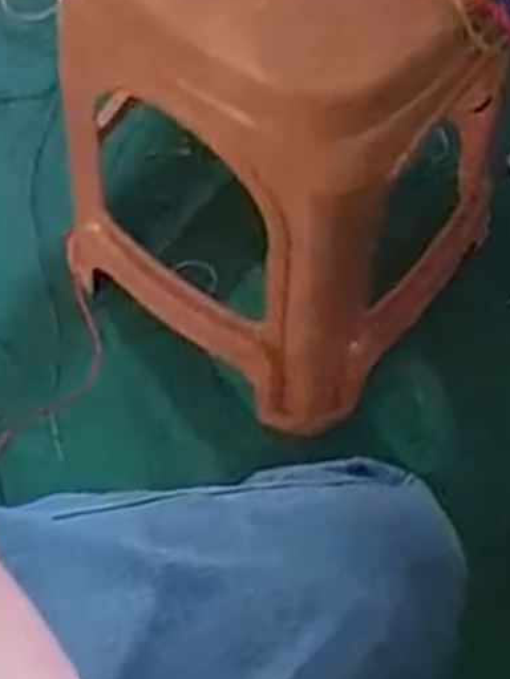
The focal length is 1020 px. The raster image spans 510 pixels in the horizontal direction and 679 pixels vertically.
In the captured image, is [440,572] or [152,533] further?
[440,572]

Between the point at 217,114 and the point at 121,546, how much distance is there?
13.65 inches

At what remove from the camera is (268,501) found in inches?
18.18

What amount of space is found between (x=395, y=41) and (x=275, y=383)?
1.141 feet

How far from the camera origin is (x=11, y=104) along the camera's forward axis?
1.115 m

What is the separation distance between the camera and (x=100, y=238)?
986 mm

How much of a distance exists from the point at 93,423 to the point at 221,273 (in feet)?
0.682

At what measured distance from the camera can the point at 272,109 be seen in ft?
2.182

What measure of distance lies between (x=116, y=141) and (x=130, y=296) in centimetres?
15.9

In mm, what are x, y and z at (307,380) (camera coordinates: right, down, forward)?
(46, 37, 908)

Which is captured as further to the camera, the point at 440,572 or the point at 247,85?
the point at 247,85

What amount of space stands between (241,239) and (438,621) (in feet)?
2.144

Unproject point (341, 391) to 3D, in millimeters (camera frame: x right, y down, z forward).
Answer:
(78, 47, 924)

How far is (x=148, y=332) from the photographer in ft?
3.350

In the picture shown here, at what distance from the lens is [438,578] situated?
1.577 feet

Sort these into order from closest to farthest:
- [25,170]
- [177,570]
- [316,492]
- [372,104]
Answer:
[177,570], [316,492], [372,104], [25,170]

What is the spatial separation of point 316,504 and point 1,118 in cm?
78.8

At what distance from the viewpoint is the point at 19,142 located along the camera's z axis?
1.113 m

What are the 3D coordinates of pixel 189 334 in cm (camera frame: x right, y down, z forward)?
(-6.0, -0.5, 93.5)

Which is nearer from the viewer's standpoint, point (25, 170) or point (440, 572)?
point (440, 572)

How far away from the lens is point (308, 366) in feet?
2.925

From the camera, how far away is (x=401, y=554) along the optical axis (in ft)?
1.490

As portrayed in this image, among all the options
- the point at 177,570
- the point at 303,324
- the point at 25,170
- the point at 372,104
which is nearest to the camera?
the point at 177,570
